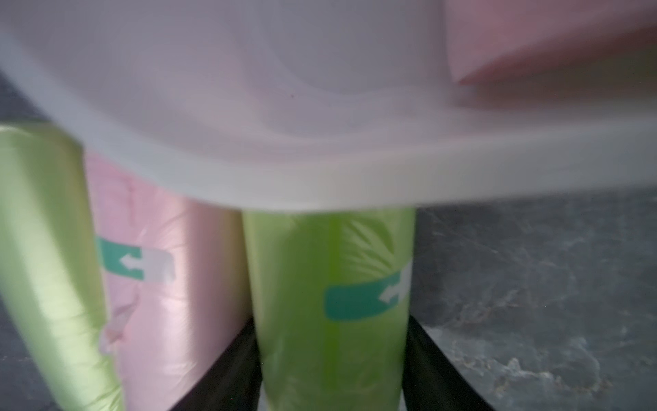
- Looking at this image, is the pink roll near 169,240 placed to the right or the left of the green roll near 336,334?
- left
- For moving the pink roll near 169,240 to the green roll near 336,334, state the direction in the image: up or down.
- down
